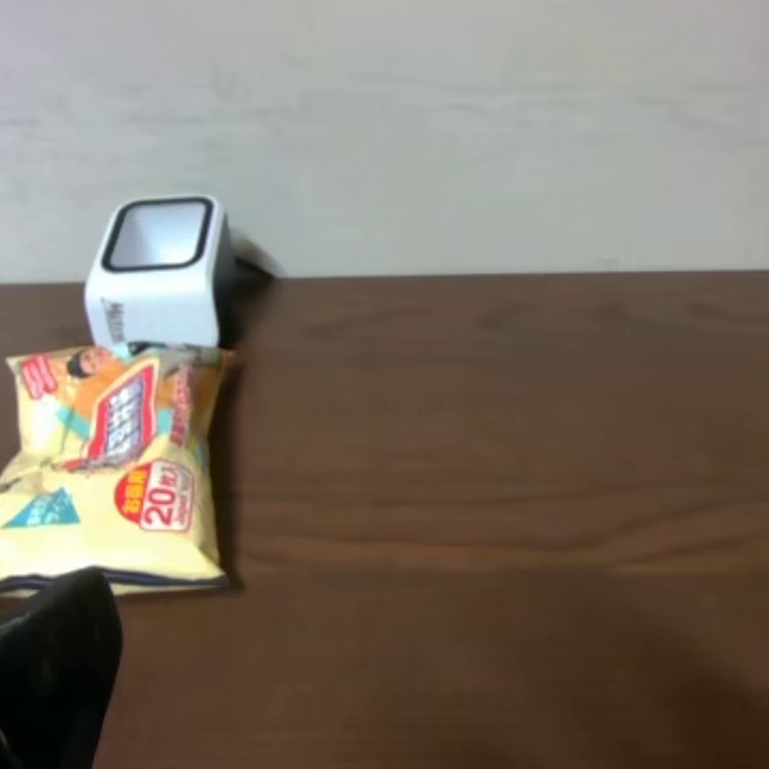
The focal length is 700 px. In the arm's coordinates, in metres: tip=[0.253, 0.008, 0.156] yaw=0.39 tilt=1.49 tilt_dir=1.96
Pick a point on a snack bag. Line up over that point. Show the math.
Snack bag: pixel (95, 500)
Going straight down, the gripper lands: below the picture
Error right in the picture ~ -0.165 m
Error up in the picture ~ 0.169 m
Picture right, in the arm's axes = (cos(yaw), sin(yaw)) = (cos(0.39), sin(0.39)) = (0.925, 0.380)
Picture up, in the arm's axes = (-sin(yaw), cos(yaw)) = (-0.380, 0.925)
Move = error right * picture right + error up * picture up = -0.165 * (0.925, 0.380) + 0.169 * (-0.380, 0.925) = (-0.217, 0.094) m
New position = tip + move = (0.253, 0.008) + (-0.217, 0.094) = (0.036, 0.102) m
Length of the move = sqrt((-0.217)**2 + 0.094**2) = 0.236 m
Lined up before moving (within 0.02 m)? 0.236 >= 0.02, so no
